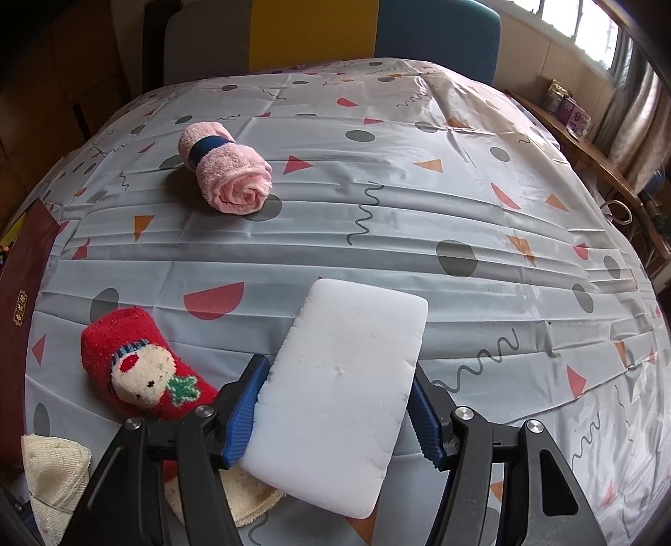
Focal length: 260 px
**Question:** From the sock @ (143, 370), how far is the spot at (503, 359) (cm)? A rough figure will do. Use a full sentence.
**Answer:** Going straight from the sock @ (143, 370) to the spot at (503, 359) covers 18 centimeters.

**Question:** what is distance of the sock @ (143, 370) to the camera
(Unit: cm) A rough figure will do. Use a full sentence.
**Answer:** The camera depth at the sock @ (143, 370) is 8 centimeters.

**Question:** How far apart, point to point, are the white sponge block @ (344, 395) and the spot at (502, 275) (cm)? A rough figure will do. Use a full sentence.
**Answer:** The distance of the white sponge block @ (344, 395) from the spot at (502, 275) is about 14 centimeters.

**Question:** Camera-to-white sponge block @ (344, 395) range (cm)? A rough figure will do. Use a full sentence.
**Answer:** In this image, the depth of the white sponge block @ (344, 395) is roughly 9 centimeters.

